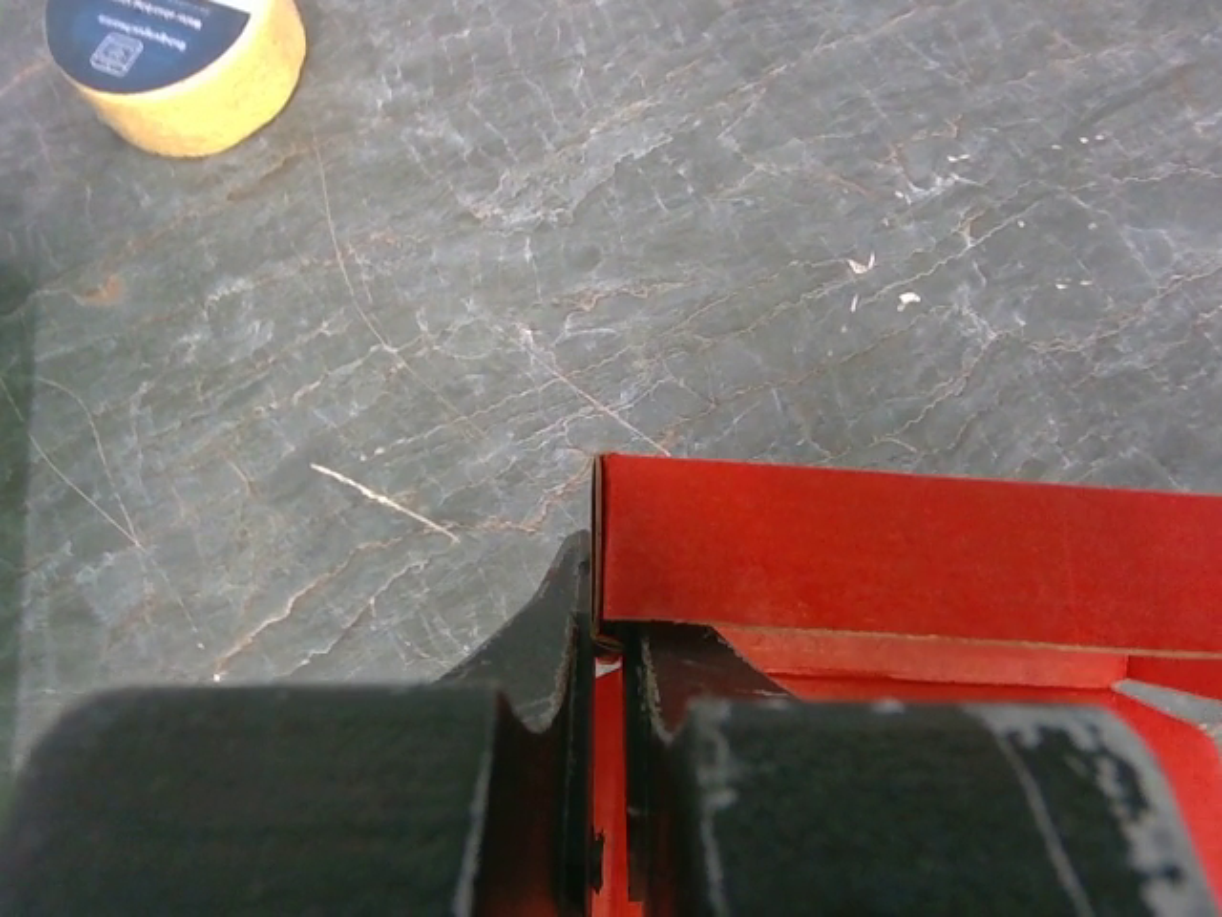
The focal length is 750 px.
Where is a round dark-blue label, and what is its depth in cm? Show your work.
Location: (117, 46)
Edges: (50, 46), (230, 46)
Size in the image = 230 - 50 = 180 px
True size ≈ 7.9 cm
Distance = focal length * true size / size in the image = 750 * 7.9 / 180 = 32.9 cm
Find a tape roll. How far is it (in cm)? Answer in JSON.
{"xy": [184, 75], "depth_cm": 31.6}
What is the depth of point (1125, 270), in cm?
31.4
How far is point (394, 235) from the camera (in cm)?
33.2
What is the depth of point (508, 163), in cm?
34.1
